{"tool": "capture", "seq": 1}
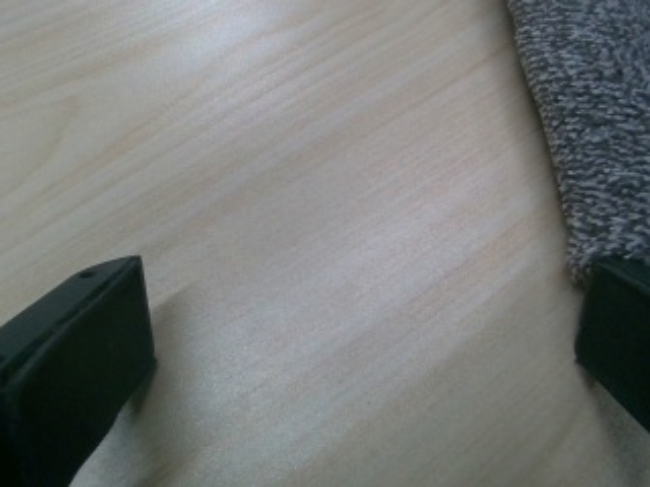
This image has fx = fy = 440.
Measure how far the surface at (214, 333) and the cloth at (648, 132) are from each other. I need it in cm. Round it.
Looks like 10 cm.
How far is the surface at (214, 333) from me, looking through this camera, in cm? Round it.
Roughly 10 cm from the viewpoint.
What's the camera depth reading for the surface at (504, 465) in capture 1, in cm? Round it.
About 9 cm from the camera.
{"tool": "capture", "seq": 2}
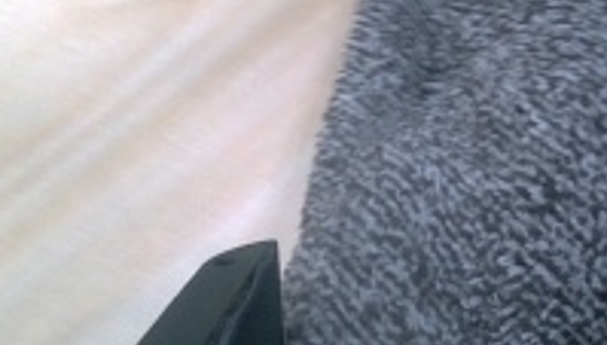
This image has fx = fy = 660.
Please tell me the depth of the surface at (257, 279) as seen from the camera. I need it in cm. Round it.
Maybe 9 cm.
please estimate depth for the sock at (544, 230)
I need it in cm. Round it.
It's 8 cm away.
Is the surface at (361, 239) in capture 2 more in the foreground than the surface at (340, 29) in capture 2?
yes
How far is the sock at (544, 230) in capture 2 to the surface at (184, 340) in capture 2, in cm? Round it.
Around 4 cm, point to point.
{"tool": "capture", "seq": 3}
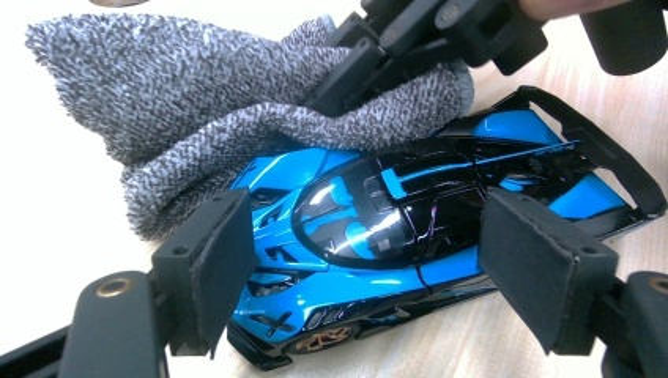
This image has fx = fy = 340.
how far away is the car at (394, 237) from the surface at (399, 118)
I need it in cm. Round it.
Best guess: 4 cm.
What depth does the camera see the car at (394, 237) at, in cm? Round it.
Looks like 10 cm.
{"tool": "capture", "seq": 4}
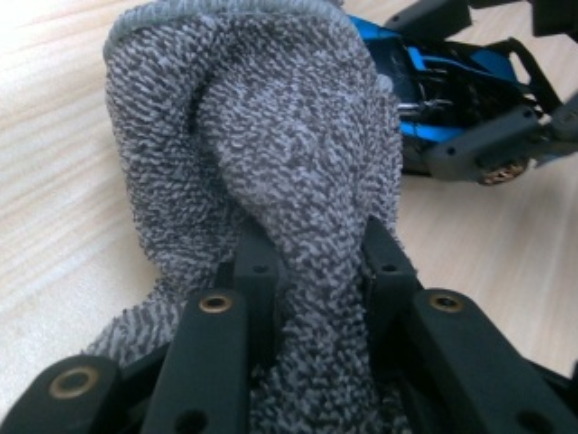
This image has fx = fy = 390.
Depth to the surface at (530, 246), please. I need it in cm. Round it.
Its depth is about 22 cm.
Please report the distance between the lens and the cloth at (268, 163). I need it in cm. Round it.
8 cm from the camera.
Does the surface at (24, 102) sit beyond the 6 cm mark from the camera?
yes
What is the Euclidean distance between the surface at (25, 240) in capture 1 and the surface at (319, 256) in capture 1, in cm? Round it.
Close to 7 cm.
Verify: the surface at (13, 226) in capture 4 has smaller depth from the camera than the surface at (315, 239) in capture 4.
no
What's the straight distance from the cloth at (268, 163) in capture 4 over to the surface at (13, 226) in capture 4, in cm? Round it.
The distance is about 9 cm.
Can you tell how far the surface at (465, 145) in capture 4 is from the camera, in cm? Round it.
Around 15 cm.
